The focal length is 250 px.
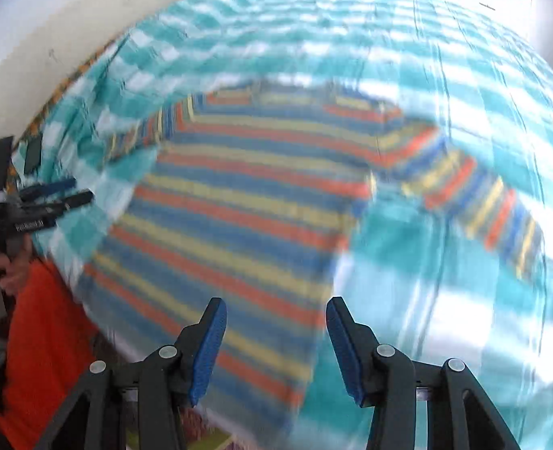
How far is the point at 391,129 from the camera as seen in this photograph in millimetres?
325

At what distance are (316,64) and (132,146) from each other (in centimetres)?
44.7

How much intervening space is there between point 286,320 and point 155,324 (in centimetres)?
16.8

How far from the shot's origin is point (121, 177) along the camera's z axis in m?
0.438

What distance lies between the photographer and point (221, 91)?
48.8cm

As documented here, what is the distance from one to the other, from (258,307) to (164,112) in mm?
498

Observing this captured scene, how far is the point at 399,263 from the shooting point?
0.239 m

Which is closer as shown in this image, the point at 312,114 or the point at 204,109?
the point at 312,114

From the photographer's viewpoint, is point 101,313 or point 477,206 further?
point 101,313

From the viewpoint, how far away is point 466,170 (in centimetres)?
26.5

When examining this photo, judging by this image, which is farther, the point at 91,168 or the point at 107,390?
the point at 91,168

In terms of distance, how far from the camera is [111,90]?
534mm

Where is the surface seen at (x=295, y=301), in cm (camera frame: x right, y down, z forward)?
(2.0, 7.8, 24.6)

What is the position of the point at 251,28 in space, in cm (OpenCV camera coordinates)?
(-8.2, -68.6, 65.8)

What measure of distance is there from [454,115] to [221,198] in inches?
15.83

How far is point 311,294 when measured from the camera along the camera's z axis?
0.805ft

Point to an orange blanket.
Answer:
(45, 346)

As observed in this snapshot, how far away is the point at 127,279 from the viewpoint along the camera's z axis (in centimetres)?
30.8
